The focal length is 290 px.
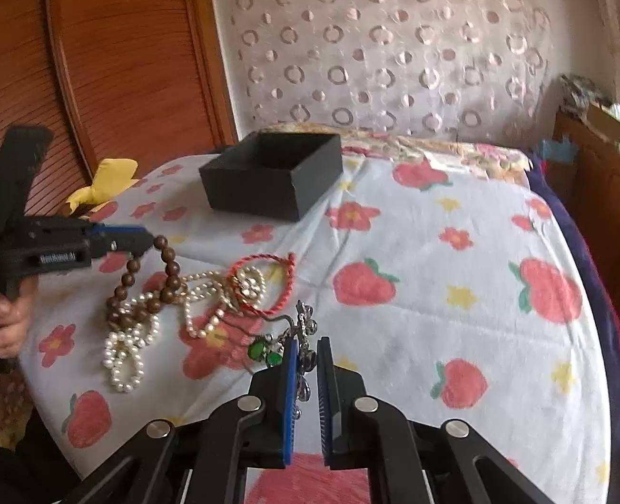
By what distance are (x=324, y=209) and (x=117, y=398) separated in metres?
0.267

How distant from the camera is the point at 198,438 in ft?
0.209

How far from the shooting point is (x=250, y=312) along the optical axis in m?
0.213

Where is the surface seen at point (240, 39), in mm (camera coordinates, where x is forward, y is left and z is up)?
(1808, 534, 1680)

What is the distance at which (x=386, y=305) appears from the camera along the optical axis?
205 millimetres

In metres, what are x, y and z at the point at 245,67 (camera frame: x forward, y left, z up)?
(1.970, 0.505, 1.480)

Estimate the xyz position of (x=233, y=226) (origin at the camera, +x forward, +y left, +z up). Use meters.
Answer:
(0.311, 0.083, 0.028)

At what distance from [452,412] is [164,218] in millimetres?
375

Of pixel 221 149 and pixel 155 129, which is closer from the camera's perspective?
pixel 155 129

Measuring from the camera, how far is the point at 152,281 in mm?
254

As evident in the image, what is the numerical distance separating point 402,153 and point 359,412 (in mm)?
1211

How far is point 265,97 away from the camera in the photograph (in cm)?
209.8

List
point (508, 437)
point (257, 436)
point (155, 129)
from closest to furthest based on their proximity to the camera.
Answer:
point (257, 436) < point (508, 437) < point (155, 129)

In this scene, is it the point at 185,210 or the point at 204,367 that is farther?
the point at 185,210

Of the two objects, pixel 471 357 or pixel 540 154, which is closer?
pixel 471 357

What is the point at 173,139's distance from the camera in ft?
3.638

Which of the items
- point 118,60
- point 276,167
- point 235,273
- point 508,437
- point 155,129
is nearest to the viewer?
point 508,437

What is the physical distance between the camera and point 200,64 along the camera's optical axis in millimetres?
1114

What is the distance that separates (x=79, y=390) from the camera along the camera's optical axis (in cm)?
15.9

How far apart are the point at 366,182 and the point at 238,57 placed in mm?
2239

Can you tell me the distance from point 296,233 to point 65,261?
0.206m

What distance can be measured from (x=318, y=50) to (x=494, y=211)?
202.1cm

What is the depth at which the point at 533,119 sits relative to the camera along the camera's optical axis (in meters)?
1.440
